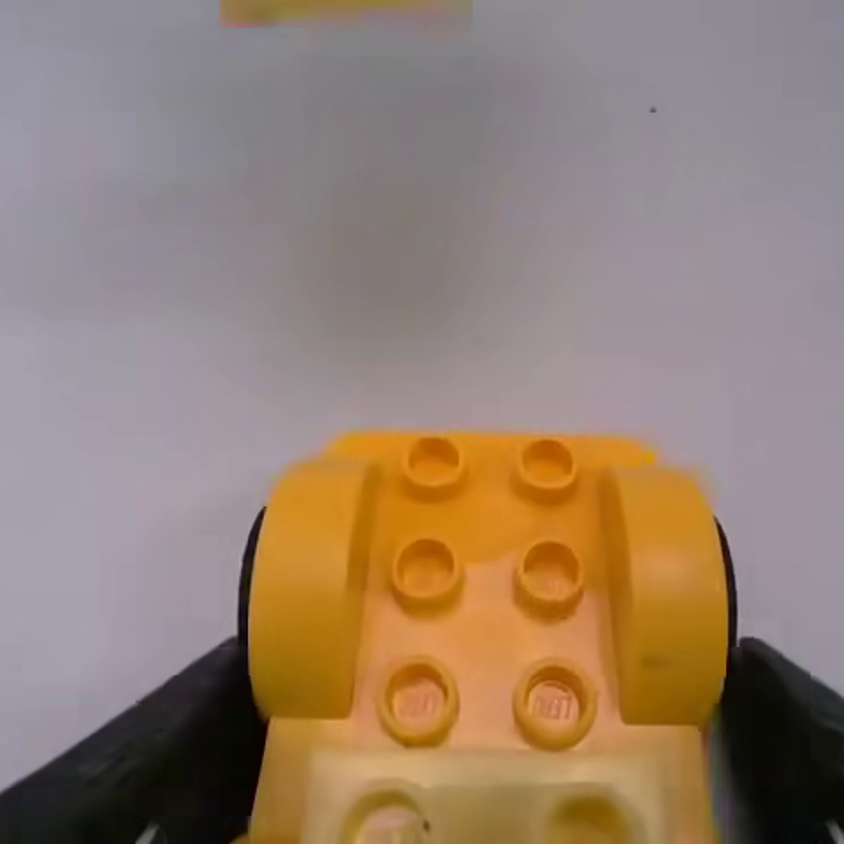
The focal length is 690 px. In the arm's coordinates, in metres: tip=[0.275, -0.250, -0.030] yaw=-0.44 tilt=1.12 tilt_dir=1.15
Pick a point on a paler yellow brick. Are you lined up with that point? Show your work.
Paler yellow brick: pixel (484, 793)
Spot straight below the gripper: (491, 677)
Gap right in the image: about 0.000 m
Gap up in the image: about -0.017 m
Image right, in the arm's axes = (cos(yaw), sin(yaw)) = (cos(-0.44), sin(-0.44)) = (0.905, -0.426)
Image up, in the arm's axes = (-sin(yaw), cos(yaw)) = (0.426, 0.905)
Move = gap right * image right + gap up * image up = 0.000 * (0.905, -0.426) + (-0.017) * (0.426, 0.905) = (-0.007, -0.015) m
Target = tip + move = (0.275, -0.250) + (-0.007, -0.015) = (0.268, -0.265) m
Distance to move = sqrt((-0.007)^2 + (-0.015)^2) = 0.017 m
Lined up (within 0.02 m)? 0.017 < 0.02, so yes
